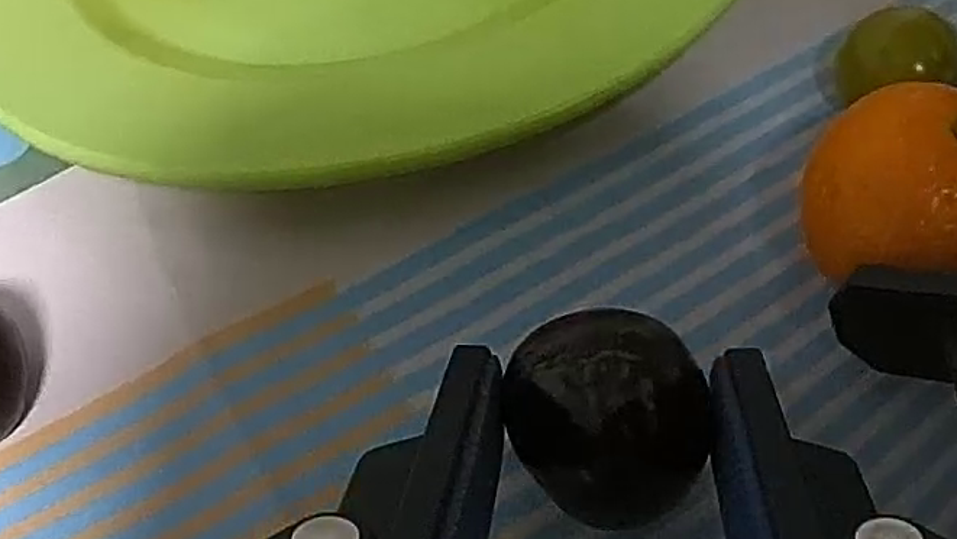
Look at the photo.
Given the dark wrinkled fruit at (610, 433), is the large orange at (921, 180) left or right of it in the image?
right

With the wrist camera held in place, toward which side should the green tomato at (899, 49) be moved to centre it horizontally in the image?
left

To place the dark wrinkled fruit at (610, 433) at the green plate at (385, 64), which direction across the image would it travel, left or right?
left

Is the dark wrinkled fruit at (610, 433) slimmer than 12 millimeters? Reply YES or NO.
NO

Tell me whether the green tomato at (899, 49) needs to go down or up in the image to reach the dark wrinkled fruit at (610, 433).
down

